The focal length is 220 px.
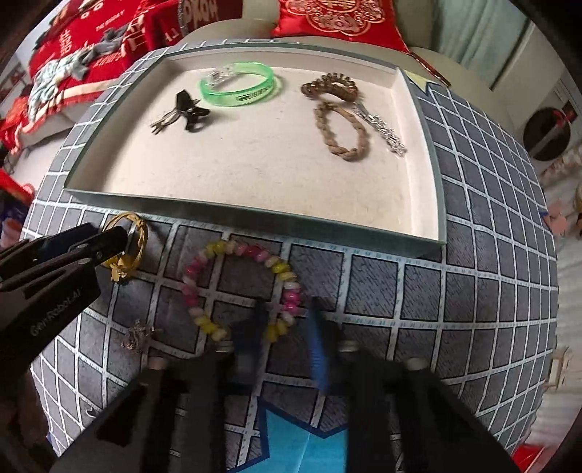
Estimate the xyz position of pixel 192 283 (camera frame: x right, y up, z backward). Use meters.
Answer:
(-0.058, -0.022, -0.131)

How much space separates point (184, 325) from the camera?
0.124m

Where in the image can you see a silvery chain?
(382, 127)

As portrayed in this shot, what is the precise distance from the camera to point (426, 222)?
12.7cm

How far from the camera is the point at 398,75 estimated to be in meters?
0.165

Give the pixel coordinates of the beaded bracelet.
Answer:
(240,287)

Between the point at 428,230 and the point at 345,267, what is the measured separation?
61 mm

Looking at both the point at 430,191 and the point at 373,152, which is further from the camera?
the point at 373,152

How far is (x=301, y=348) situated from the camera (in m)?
0.122

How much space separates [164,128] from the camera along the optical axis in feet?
0.544

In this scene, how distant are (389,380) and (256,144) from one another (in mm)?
168

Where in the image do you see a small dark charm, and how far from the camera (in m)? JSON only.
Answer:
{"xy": [136, 337], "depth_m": 0.117}

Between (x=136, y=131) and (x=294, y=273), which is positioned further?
(x=136, y=131)

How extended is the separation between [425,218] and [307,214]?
0.267 feet

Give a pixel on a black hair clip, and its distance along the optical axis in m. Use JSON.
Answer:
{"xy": [191, 109], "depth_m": 0.150}

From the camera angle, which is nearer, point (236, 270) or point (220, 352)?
point (220, 352)

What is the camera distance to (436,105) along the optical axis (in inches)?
7.63

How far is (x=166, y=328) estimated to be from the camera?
0.123m

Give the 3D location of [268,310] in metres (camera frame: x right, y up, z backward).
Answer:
(-0.009, -0.036, -0.128)

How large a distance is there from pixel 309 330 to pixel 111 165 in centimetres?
22.4

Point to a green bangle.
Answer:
(238,86)

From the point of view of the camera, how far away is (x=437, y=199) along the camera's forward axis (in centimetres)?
11.8

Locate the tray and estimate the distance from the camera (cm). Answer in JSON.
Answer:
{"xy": [255, 211], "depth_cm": 10.9}
